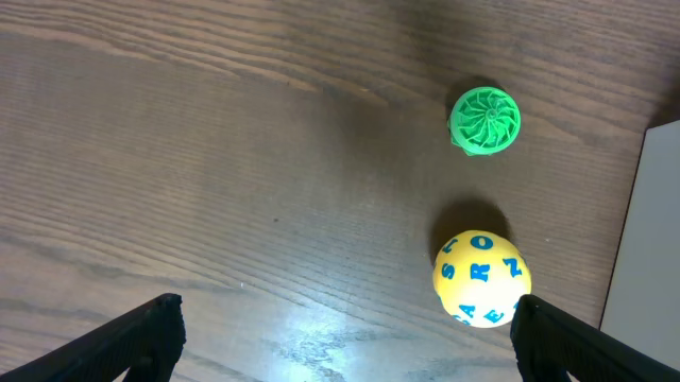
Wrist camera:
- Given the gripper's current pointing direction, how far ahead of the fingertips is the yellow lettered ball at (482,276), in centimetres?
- roughly 10.1 centimetres
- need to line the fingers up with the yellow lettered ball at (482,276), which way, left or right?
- right
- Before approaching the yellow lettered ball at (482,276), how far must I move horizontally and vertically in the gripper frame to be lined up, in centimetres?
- 8.9 centimetres right and 7.2 centimetres down
